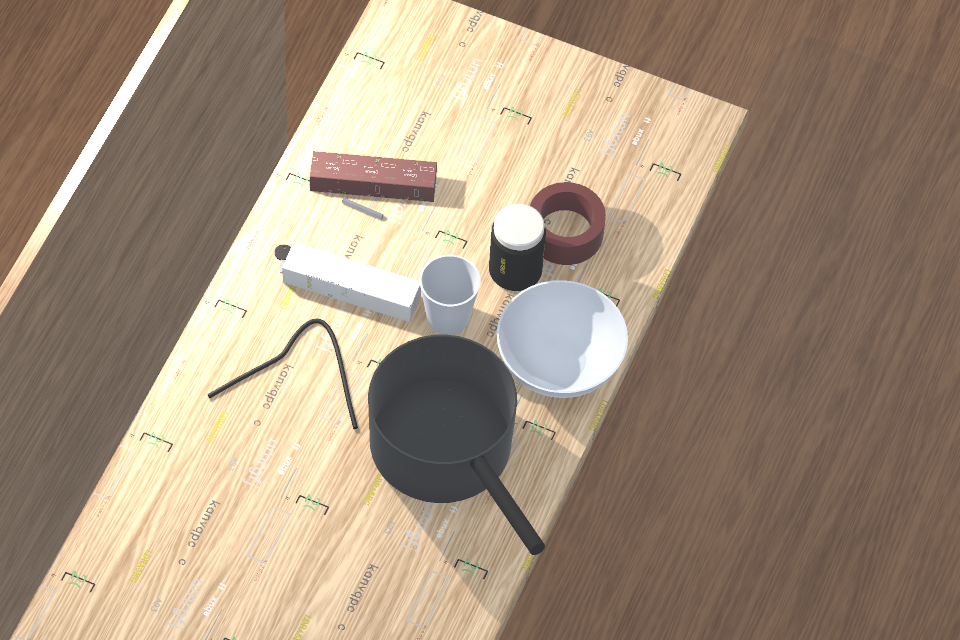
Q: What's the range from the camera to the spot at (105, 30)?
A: From the viewpoint of this photo, the spot at (105, 30) is 6.04 m away.
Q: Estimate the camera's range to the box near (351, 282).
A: Measured from the camera, the box near (351, 282) is 4.71 m away.
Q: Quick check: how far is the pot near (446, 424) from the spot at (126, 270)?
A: Measured in 3D, the distance from the pot near (446, 424) to the spot at (126, 270) is 0.61 m.
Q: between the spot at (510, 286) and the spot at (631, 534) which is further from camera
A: Of the spot at (510, 286) and the spot at (631, 534), the one sitting further away is the spot at (631, 534).
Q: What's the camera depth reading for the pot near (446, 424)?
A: The pot near (446, 424) is at a depth of 4.64 m.
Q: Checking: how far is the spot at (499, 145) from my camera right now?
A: From the lens, the spot at (499, 145) is about 4.89 m away.
